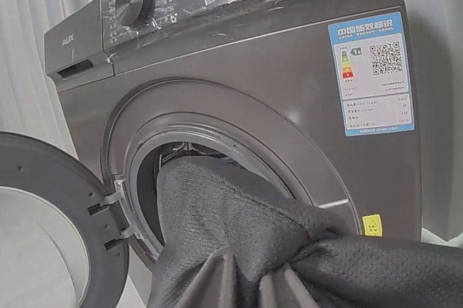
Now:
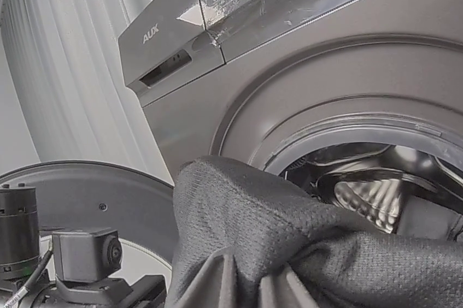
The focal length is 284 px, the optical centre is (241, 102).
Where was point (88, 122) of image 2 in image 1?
[11, 89]
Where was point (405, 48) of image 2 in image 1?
[218, 88]
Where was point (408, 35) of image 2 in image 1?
[219, 81]
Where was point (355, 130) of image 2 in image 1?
[191, 135]
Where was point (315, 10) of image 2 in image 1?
[169, 54]
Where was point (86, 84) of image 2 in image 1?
[13, 52]
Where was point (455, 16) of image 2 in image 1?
[246, 75]
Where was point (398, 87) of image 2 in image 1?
[215, 111]
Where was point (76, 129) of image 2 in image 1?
out of view
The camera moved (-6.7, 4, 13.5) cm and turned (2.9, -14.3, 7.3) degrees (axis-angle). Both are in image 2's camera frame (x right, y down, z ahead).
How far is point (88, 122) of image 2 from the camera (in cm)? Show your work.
In image 1: (11, 89)
Lens distortion: too large to triangulate
Depth ≈ 182.9 cm
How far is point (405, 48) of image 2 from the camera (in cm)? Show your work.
In image 1: (218, 88)
Lens distortion: too large to triangulate
Depth ≈ 19.3 cm
